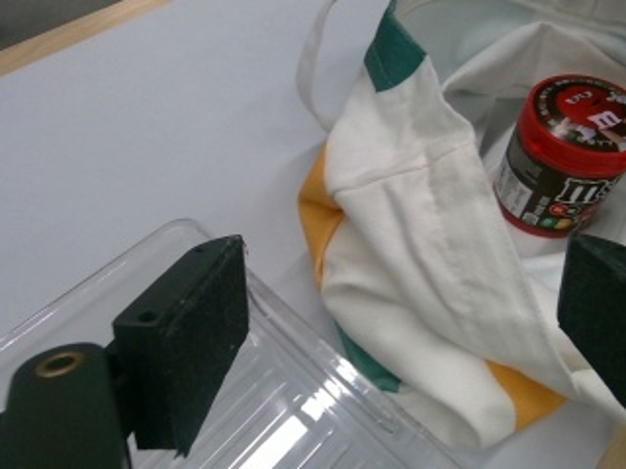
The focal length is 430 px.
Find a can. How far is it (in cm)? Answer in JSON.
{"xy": [583, 131], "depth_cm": 21.0}
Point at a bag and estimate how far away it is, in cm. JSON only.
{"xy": [439, 280], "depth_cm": 17.8}
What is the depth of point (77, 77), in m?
0.353
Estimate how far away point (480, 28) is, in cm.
30.4
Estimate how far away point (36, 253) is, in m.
0.257
